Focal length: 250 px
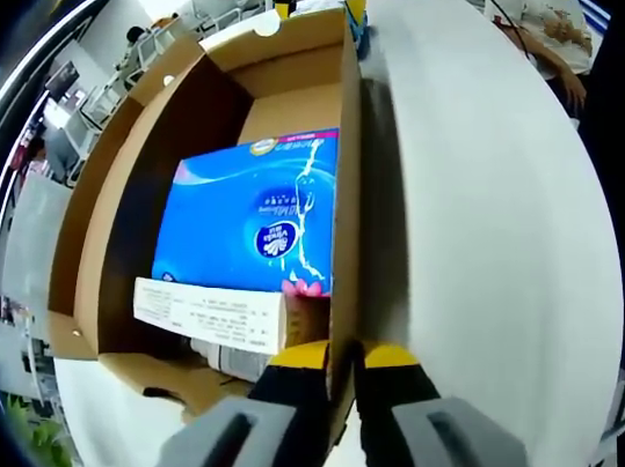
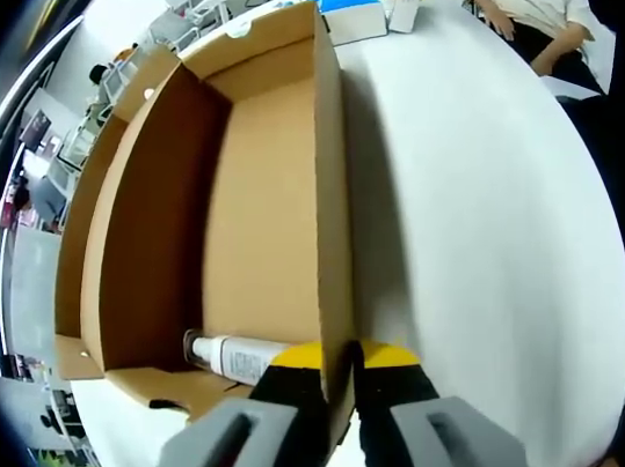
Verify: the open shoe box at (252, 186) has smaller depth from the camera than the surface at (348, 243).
no
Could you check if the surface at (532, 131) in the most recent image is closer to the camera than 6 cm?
no
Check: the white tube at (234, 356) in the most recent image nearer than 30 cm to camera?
yes
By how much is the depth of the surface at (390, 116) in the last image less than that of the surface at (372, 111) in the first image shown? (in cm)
2.8 cm
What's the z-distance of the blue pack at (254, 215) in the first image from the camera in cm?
12.6 cm
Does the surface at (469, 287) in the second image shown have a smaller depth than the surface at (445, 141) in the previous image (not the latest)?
yes
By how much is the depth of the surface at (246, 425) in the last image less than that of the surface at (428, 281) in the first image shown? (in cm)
9.7 cm
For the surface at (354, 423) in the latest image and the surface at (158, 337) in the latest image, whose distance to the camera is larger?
the surface at (158, 337) in the latest image
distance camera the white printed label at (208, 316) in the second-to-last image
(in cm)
11.0 cm
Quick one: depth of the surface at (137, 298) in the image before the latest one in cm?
13.0 cm
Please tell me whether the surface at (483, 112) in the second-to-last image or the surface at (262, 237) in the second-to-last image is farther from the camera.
the surface at (483, 112) in the second-to-last image
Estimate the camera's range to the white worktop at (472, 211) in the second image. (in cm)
13.8 cm
